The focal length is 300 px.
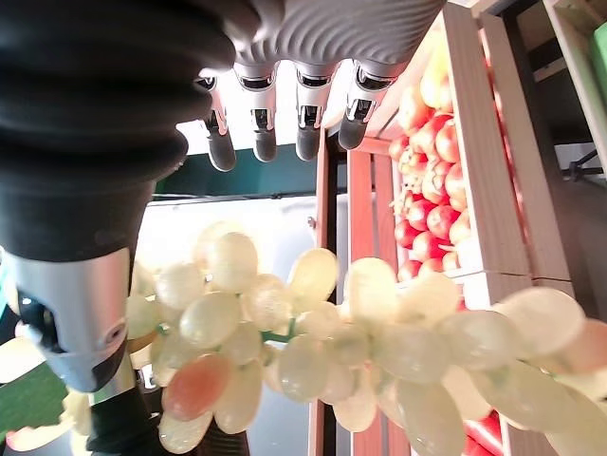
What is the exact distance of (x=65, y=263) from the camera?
0.067m

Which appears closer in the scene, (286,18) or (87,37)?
(87,37)

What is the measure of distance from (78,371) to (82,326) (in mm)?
17

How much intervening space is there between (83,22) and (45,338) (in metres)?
0.069

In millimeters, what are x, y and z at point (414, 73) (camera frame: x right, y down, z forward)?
(274, -359, 651)

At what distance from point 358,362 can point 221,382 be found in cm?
5.8

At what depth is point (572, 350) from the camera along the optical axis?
0.106 metres

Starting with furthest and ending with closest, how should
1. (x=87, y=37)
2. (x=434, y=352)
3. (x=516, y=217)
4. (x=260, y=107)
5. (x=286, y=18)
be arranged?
(x=516, y=217), (x=260, y=107), (x=434, y=352), (x=286, y=18), (x=87, y=37)

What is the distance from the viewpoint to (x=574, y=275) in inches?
16.16

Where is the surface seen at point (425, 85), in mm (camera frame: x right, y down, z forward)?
(285, -322, 626)

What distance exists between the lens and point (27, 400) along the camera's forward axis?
9.42 inches

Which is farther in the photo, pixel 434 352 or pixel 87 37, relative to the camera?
pixel 434 352

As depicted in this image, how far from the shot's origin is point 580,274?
0.408 meters

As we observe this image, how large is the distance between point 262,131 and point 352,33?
10.1cm

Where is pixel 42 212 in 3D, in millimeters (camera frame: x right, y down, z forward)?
(-47, -6, 59)

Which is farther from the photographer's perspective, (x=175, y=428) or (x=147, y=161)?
(x=175, y=428)

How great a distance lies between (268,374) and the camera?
13.0cm

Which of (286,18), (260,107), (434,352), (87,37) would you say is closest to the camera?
(87,37)

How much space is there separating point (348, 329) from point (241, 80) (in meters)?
0.119

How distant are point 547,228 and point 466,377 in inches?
17.09

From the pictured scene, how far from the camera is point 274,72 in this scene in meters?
0.139

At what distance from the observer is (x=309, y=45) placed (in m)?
0.077

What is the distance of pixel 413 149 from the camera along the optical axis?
69.6cm
